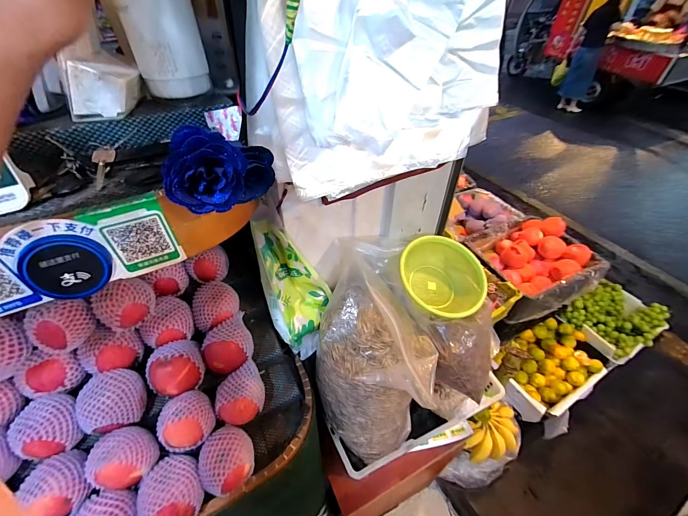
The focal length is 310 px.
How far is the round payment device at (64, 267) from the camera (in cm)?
35.1
